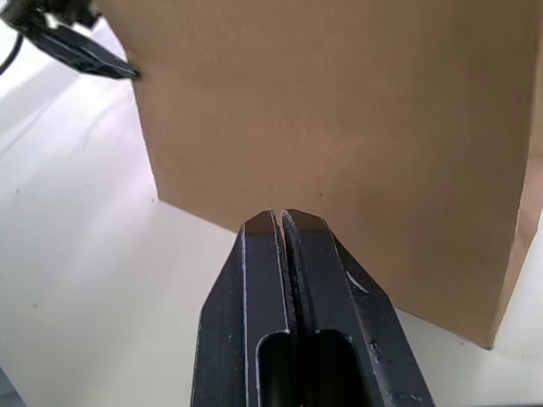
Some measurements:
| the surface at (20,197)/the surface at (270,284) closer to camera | The surface at (270,284). |
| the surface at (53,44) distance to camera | 8.9 inches. |
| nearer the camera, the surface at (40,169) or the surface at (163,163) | The surface at (163,163). |
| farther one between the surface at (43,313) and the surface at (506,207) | The surface at (43,313). |
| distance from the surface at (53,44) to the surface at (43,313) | 5.6 inches. |
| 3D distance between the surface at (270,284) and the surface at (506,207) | 3.2 inches. |
